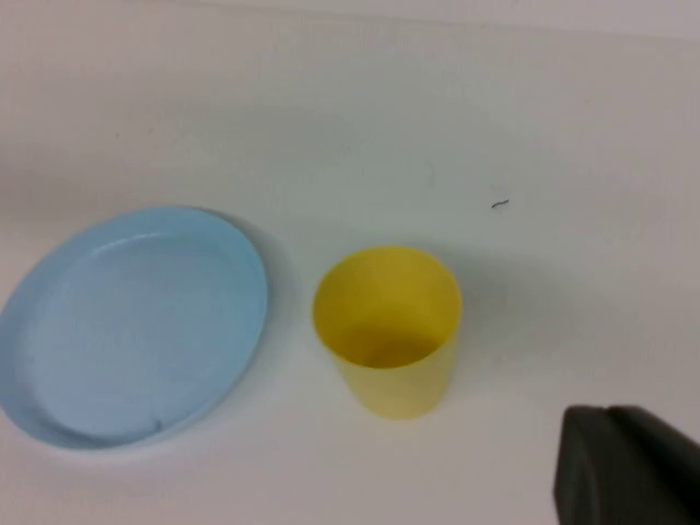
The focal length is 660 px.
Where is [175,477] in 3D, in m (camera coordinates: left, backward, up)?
(0.097, -0.389, -0.122)

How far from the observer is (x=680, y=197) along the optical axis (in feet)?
1.456

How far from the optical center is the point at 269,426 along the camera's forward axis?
0.397 meters

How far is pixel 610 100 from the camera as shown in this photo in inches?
19.88

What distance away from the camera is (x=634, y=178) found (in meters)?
0.459

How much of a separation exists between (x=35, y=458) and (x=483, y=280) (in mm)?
303

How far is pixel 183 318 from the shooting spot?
1.470ft

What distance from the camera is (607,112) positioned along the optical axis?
0.498m

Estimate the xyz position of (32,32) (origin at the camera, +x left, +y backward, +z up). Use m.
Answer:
(0.318, -0.687, 0.246)

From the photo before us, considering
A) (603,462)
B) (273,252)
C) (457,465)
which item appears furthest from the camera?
(273,252)

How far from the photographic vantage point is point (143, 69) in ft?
2.034

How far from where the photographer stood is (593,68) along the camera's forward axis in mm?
527

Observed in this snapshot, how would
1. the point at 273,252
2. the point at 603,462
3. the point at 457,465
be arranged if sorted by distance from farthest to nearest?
1. the point at 273,252
2. the point at 457,465
3. the point at 603,462

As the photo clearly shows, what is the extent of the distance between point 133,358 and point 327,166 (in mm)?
202

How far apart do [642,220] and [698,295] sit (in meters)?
0.063

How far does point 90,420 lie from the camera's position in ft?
1.367

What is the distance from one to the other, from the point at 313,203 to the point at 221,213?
7.1 centimetres

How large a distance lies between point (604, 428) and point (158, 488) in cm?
33.7

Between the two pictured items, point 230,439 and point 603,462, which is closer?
point 603,462

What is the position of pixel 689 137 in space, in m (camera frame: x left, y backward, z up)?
(-0.247, -0.472, 0.094)

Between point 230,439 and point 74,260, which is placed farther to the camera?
point 74,260

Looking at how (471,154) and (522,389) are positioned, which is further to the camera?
(471,154)

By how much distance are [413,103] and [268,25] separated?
0.183 m
